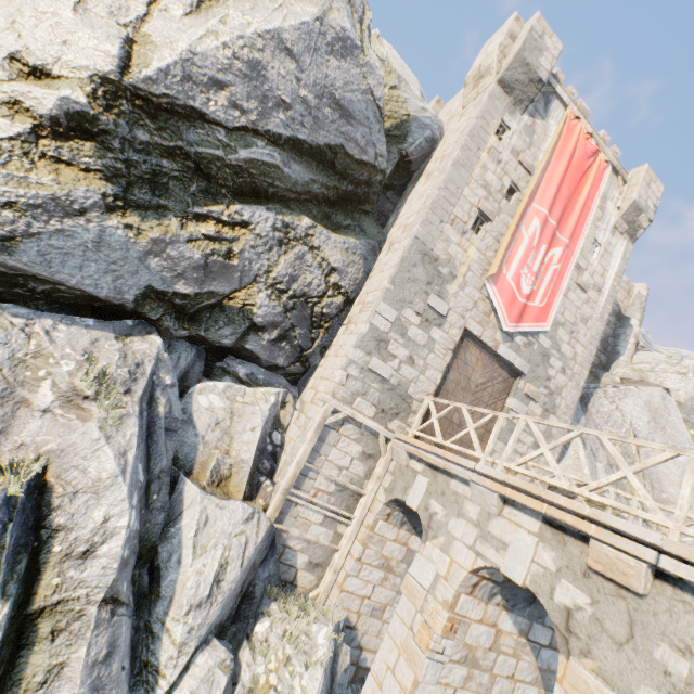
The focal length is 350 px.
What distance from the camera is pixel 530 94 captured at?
11906mm

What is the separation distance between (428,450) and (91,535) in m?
6.51

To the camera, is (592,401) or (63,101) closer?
(63,101)

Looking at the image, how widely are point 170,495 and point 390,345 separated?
20.9ft

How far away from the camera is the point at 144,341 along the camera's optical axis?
7570 mm

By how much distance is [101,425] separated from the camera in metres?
5.91

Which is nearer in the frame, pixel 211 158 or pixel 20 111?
pixel 20 111

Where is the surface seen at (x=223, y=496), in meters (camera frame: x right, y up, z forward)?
(-2.72, -3.29, 7.66)

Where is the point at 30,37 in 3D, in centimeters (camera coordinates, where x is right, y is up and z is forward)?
(-580, 568, 636)

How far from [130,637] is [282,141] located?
35.0 ft

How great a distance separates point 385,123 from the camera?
40.1 ft

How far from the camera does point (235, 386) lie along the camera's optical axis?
30.5ft

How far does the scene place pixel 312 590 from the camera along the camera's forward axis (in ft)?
28.9

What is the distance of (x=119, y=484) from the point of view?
5648mm

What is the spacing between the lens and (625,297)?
19547mm

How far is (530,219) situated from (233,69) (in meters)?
9.97

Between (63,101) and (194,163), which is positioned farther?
(194,163)

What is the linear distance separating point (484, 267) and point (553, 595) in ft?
29.4

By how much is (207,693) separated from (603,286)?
56.1ft

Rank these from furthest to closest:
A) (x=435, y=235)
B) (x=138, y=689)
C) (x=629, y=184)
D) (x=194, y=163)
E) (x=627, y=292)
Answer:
(x=627, y=292) > (x=629, y=184) > (x=435, y=235) > (x=194, y=163) > (x=138, y=689)

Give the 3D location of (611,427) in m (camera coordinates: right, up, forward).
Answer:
(11.60, -3.55, 15.24)

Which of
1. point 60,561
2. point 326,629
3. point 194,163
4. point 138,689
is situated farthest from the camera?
point 194,163

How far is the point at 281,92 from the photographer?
8.59 m
